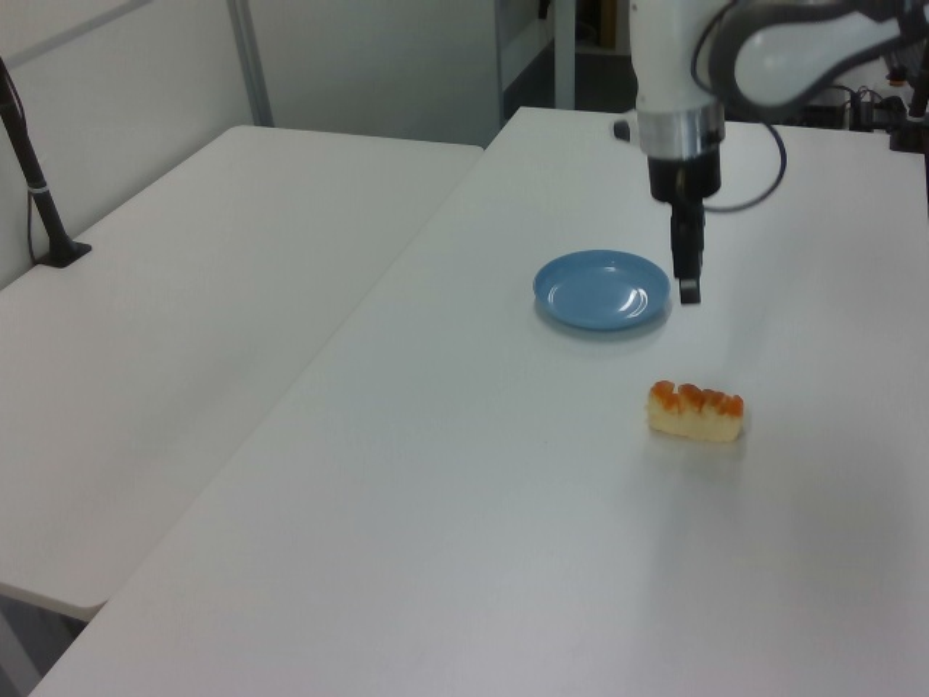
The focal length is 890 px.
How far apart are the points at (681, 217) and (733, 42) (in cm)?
21.9
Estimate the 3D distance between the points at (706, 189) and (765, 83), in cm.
17.9
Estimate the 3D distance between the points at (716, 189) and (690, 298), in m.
0.121
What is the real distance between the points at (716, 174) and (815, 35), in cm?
20.9
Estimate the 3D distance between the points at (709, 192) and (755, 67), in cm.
19.2
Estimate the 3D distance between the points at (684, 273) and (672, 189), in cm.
9.0
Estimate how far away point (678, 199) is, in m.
0.939
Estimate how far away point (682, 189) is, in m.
0.931
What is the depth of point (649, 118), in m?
0.903
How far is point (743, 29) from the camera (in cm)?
76.2
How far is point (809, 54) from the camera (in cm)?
75.0
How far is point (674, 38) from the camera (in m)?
0.846
